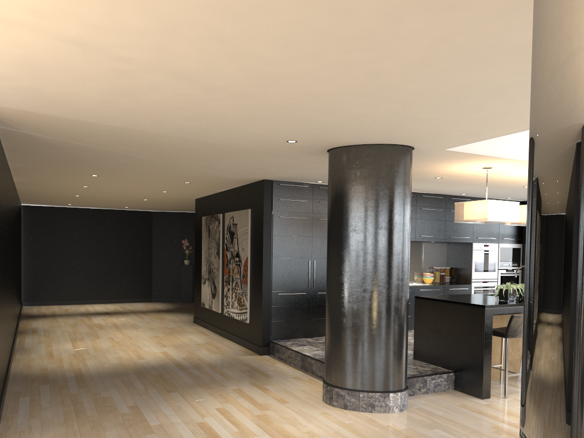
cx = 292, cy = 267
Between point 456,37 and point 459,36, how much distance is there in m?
0.02

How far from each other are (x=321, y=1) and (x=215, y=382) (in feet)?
16.1

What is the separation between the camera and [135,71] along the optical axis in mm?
3084

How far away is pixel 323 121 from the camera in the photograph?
4.22 meters

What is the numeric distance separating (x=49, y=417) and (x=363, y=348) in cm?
314

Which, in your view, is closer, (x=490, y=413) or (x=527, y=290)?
(x=527, y=290)

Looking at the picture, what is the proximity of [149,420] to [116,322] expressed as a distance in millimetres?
6662

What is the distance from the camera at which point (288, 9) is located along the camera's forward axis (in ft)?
7.39

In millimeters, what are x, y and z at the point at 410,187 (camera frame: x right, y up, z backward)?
(1233, 822, -5220)

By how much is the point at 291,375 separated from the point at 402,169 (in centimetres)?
307

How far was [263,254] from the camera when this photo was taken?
7797 mm

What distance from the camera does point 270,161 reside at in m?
6.16

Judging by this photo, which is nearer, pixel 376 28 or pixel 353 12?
pixel 353 12

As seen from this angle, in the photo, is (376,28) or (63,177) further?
(63,177)

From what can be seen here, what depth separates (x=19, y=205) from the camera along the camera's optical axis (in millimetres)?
11227

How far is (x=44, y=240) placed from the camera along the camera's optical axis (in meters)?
13.8

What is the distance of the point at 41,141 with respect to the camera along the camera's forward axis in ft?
17.0

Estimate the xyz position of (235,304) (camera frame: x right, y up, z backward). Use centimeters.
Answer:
(-98, -65, -876)

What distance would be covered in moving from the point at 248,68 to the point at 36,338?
305 inches

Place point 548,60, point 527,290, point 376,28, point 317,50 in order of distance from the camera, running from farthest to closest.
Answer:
point 317,50 > point 376,28 > point 527,290 > point 548,60

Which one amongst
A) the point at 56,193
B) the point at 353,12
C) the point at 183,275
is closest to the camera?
the point at 353,12

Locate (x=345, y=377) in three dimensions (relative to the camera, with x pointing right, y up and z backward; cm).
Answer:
(56, -115, -524)

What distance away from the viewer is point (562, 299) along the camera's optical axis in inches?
16.1
